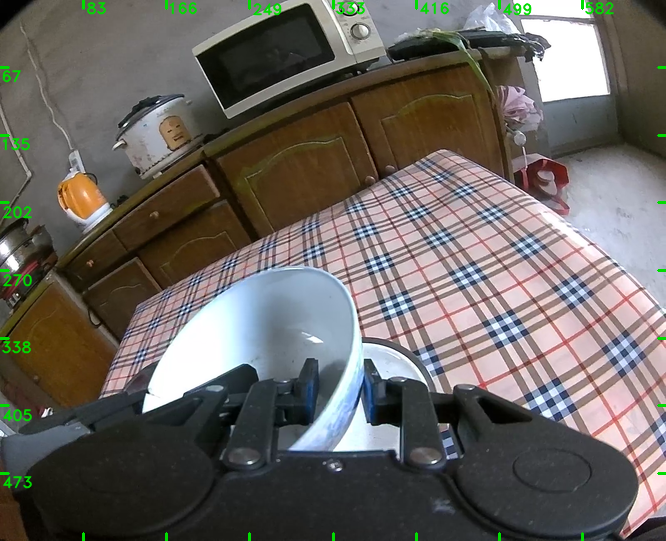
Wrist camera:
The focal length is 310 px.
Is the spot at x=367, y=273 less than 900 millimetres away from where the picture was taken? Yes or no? Yes.
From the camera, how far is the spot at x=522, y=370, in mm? Roughly 256 millimetres.
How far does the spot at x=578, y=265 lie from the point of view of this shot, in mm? Roughly 295 millimetres.
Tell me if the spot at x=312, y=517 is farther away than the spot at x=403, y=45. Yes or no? No.
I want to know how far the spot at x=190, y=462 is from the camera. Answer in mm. Roughly 51 millimetres.
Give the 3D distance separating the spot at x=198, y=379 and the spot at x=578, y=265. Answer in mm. Roughly 411 millimetres.
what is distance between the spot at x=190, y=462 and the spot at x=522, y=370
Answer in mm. Roughly 298 millimetres.
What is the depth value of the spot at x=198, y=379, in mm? Roughly 161 millimetres.
